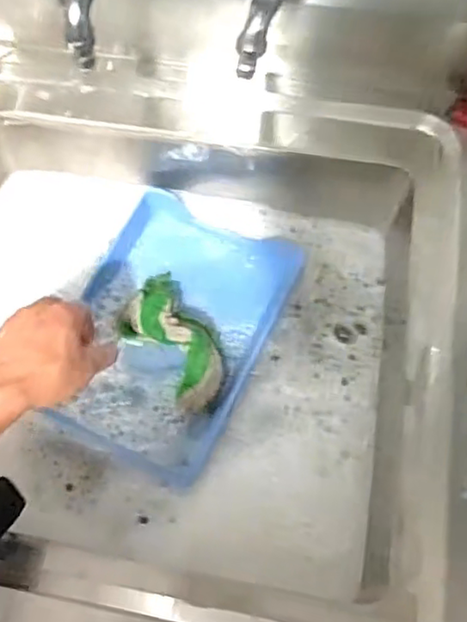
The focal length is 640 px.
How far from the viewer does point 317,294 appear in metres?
0.73

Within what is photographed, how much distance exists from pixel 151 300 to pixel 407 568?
35.0cm

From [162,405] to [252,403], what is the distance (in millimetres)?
93

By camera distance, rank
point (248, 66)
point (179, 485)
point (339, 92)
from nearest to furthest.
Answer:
point (248, 66), point (179, 485), point (339, 92)

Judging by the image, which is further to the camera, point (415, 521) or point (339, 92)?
point (339, 92)

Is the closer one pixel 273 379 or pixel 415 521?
pixel 415 521

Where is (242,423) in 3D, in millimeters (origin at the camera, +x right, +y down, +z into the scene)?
(8, 114, 638)

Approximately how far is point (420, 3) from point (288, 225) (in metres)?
0.30

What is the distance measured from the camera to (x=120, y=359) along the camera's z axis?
67.2cm

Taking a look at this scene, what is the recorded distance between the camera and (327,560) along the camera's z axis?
23.09 inches

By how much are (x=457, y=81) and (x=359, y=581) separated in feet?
1.65

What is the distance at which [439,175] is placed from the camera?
0.66m

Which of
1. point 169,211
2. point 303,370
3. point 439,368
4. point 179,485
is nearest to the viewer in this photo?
point 439,368

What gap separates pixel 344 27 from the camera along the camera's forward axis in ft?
2.73

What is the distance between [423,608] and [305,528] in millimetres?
140

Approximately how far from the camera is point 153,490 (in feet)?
2.00

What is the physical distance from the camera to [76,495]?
0.61m

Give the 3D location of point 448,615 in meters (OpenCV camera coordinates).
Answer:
(0.157, 0.226, 0.478)

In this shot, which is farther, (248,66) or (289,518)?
(289,518)

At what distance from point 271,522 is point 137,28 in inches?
20.58

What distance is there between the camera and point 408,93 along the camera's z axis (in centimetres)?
84.3

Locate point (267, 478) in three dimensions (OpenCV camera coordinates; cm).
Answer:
(3.2, 16.4, 61.6)

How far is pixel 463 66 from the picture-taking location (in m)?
0.68
